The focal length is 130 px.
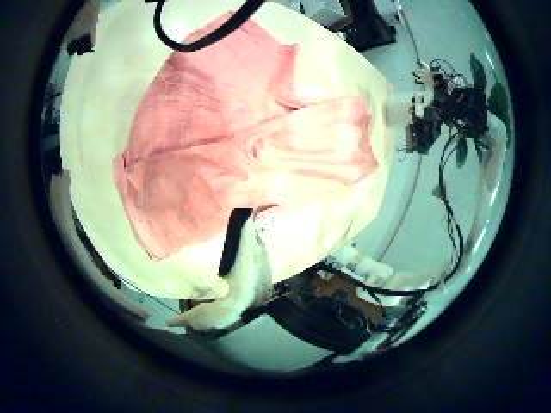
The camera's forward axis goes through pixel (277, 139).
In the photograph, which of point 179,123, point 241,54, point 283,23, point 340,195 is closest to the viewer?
point 179,123

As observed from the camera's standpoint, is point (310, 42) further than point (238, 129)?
Yes

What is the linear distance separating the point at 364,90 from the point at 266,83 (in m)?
0.333

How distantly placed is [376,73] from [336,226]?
584 millimetres

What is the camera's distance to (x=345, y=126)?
11.68 inches

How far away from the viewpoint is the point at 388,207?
2.797ft

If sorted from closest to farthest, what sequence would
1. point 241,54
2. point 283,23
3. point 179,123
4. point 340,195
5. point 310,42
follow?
point 179,123 < point 241,54 < point 283,23 < point 310,42 < point 340,195

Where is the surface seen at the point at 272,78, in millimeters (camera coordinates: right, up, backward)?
(-7, 96, -193)

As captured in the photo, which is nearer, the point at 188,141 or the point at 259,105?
the point at 188,141

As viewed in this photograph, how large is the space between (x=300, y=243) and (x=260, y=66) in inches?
16.60

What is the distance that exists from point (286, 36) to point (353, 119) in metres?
0.256

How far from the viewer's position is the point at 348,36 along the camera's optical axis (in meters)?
0.831

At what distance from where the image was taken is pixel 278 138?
0.194 meters

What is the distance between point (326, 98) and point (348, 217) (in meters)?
0.432

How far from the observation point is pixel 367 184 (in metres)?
0.434

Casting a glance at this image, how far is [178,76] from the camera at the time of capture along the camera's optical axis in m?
0.129

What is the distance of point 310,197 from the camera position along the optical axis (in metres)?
0.253

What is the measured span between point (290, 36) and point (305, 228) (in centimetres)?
43.4

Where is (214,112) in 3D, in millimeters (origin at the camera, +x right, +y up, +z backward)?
(-82, 35, -157)

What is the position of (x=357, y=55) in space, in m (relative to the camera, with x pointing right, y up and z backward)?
(0.249, 0.261, -0.320)

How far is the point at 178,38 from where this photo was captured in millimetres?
125

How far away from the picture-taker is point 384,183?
563 mm

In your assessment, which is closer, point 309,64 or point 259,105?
point 259,105
